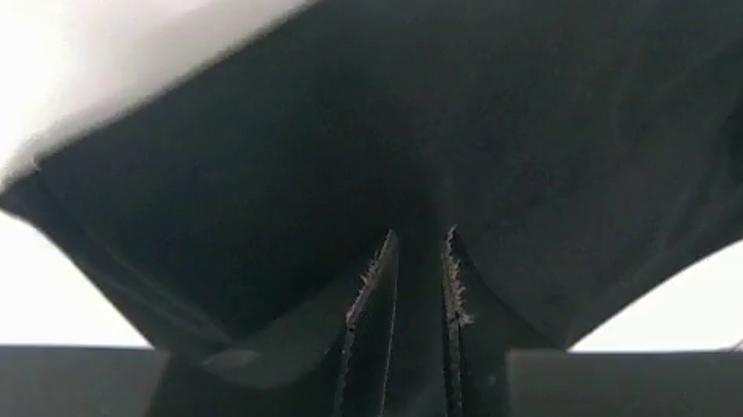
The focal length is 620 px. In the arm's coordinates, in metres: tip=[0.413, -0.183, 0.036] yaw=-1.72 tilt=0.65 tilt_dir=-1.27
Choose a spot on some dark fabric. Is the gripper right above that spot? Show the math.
Dark fabric: at (530, 84)
Where the gripper would land: (395, 217)
Offset right in the image ≈ 0.043 m
Offset up in the image ≈ 0.025 m
Image right, in the arm's axes = (cos(yaw), sin(yaw)) = (cos(-1.72), sin(-1.72)) = (-0.149, -0.989)
Image up, in the arm's axes = (-sin(yaw), cos(yaw)) = (0.989, -0.149)
Move = offset right * image right + offset up * image up = 0.043 * (-0.149, -0.989) + 0.025 * (0.989, -0.149) = (0.018, -0.046) m
Goal = tip + move = (0.413, -0.183) + (0.018, -0.046) = (0.431, -0.229) m
Length of the move = sqrt(0.018^2 + (-0.046)^2) = 0.049 m
Lined up (within 0.02 m)? 0.049 >= 0.02, so no
